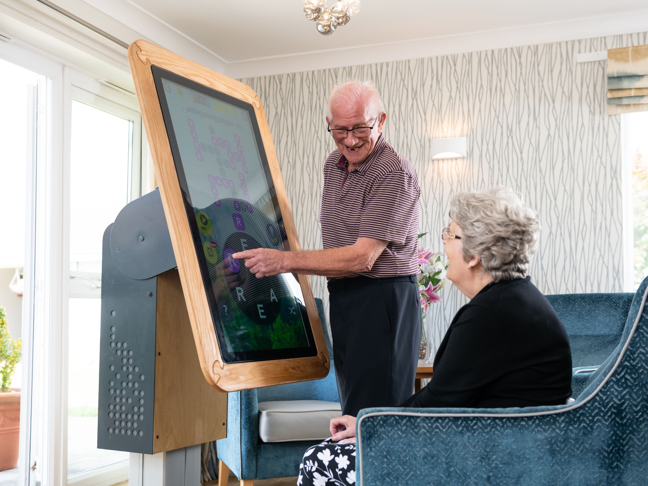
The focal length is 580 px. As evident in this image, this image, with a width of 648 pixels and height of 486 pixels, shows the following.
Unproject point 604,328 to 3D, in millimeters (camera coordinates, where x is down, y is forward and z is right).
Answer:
(430, 2917, 1402)

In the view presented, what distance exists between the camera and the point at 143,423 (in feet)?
4.63

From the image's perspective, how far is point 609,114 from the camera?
3334 mm

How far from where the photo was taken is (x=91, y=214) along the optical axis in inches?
123

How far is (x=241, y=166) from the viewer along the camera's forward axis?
5.42ft

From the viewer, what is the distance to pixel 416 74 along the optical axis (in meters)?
3.70

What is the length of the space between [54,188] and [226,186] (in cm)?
164

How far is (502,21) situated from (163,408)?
116 inches

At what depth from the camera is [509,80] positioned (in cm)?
352

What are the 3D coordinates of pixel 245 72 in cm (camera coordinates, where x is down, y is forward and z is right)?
(-118, 403, -54)

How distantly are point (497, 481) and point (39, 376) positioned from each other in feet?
7.83

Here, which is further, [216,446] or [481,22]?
[481,22]

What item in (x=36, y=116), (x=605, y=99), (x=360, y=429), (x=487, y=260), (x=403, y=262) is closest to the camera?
(x=360, y=429)

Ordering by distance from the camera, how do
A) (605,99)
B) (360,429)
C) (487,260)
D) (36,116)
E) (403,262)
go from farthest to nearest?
(605,99)
(36,116)
(403,262)
(487,260)
(360,429)

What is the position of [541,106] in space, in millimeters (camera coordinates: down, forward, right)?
(-813, 3474, 1294)

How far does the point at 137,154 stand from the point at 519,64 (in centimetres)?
234

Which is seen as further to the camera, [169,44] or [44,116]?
[169,44]

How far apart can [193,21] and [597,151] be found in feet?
8.01

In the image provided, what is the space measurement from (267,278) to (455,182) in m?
2.29

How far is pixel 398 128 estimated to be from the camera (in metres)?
3.74

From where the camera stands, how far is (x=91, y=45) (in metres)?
2.87

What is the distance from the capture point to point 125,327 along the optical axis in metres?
1.45
